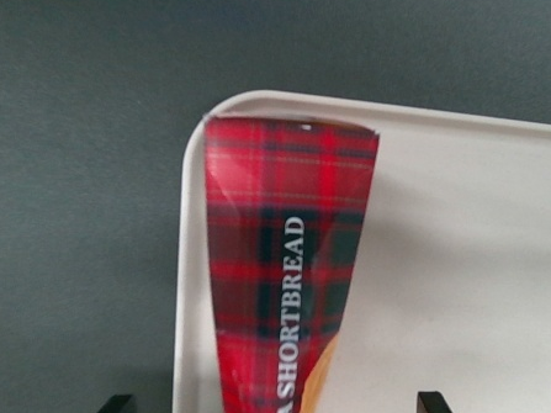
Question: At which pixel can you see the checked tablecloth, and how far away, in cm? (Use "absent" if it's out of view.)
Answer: absent

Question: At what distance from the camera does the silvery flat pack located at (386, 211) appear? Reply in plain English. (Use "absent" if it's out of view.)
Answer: absent

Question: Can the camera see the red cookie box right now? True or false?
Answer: True.

